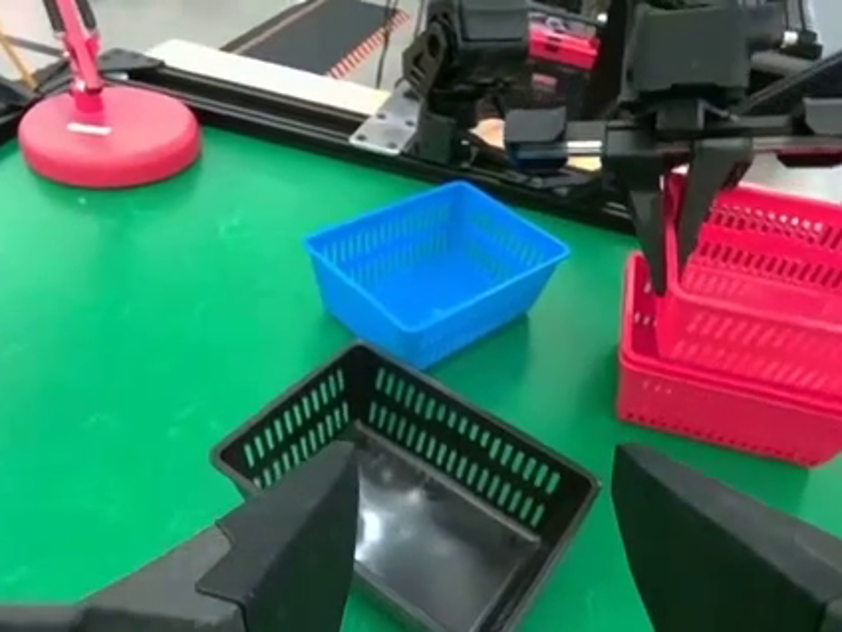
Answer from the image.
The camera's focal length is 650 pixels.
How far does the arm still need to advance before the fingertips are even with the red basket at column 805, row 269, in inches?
12.8 in from the fingertips.
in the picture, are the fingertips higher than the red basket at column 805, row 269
No.
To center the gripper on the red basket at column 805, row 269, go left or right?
Right, no doubt.
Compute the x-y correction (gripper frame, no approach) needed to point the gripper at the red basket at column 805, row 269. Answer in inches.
Go 9.6 in to the right and 1.2 in down.
